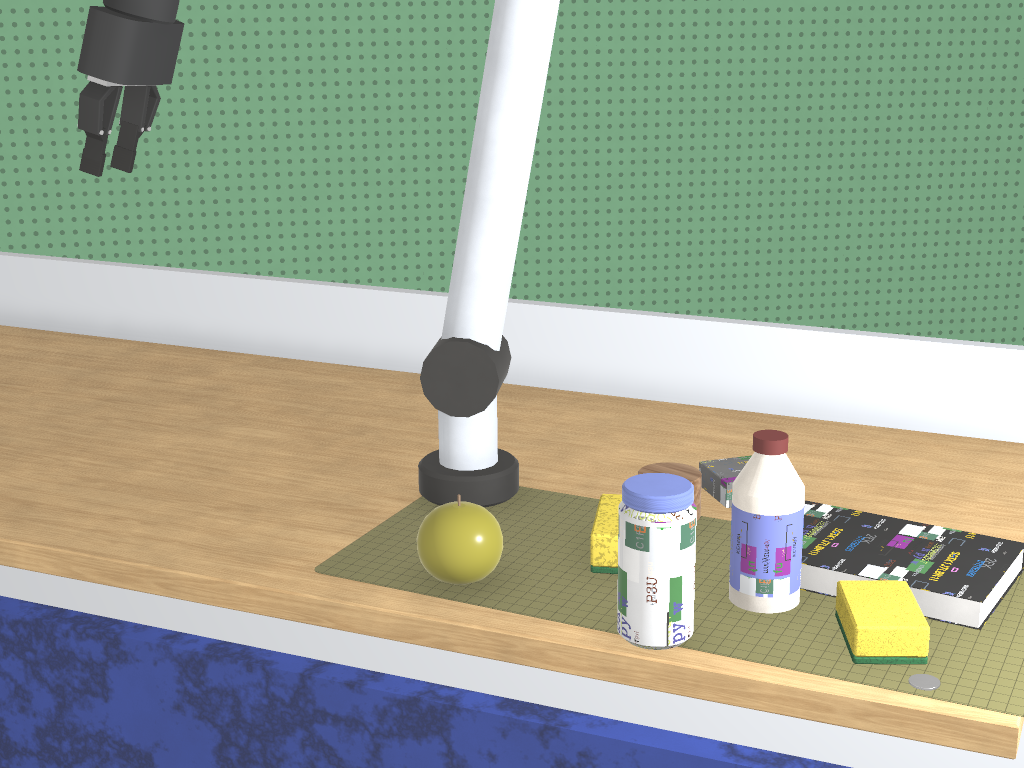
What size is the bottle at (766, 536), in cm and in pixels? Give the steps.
Actual size ~ 15.9 cm
Opposite edges: (763, 612), (771, 430)
Size in the image = sqrt((771 - 763)**2 + (612 - 430)**2) = 182 px
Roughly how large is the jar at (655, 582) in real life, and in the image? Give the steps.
Actual size ~ 14.4 cm
Opposite edges: (655, 649), (657, 473)
Size in the image = sqrt((657 - 655)**2 + (649 - 473)**2) = 176 px
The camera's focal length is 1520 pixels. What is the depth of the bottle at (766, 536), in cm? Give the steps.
Distance = focal length * actual size / size in the image = 1520 * 15.9 / 182 = 132.8 cm
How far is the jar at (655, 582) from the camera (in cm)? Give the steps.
Distance = focal length * actual size / size in the image = 1520 * 14.4 / 176 = 124.4 cm
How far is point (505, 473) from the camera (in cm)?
156.1
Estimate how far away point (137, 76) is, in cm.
149.6
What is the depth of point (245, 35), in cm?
357.1
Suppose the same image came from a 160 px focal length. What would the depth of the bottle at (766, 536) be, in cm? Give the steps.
Distance = focal length * actual size / size in the image = 160 * 15.9 / 182 = 14.0 cm
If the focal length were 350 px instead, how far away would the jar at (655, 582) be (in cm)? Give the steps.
Distance = focal length * actual size / size in the image = 350 * 14.4 / 176 = 28.6 cm
